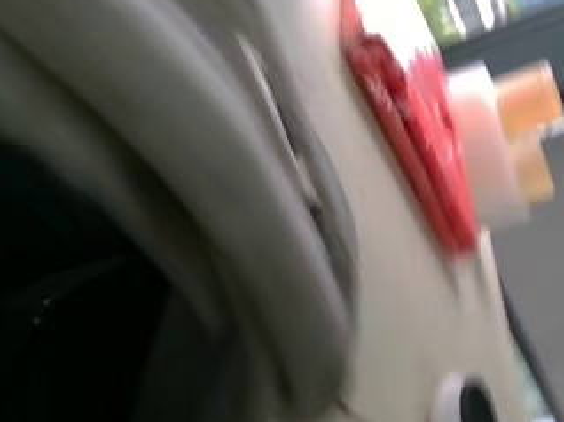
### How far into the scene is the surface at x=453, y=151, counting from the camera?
The camera is 59.0cm from the surface at x=453, y=151.

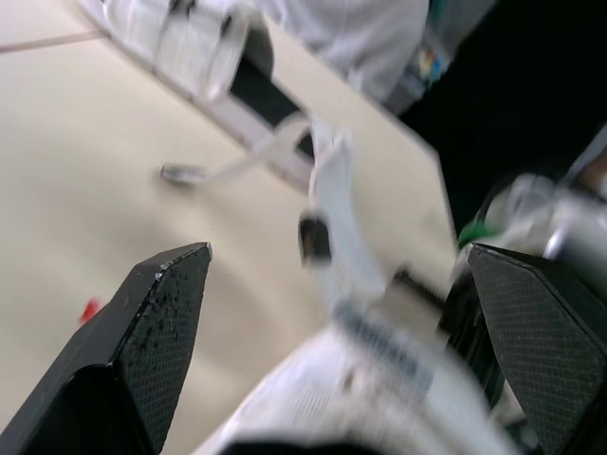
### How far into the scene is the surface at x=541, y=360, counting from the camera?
The camera is 7.0cm from the surface at x=541, y=360.

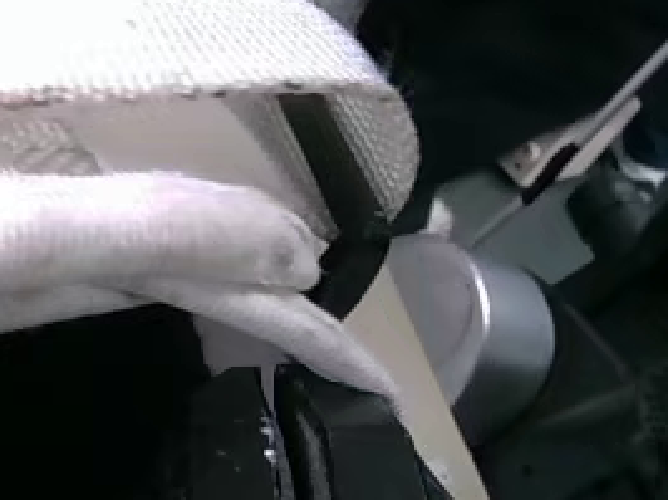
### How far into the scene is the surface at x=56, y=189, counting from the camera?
The camera is 6.6cm from the surface at x=56, y=189.

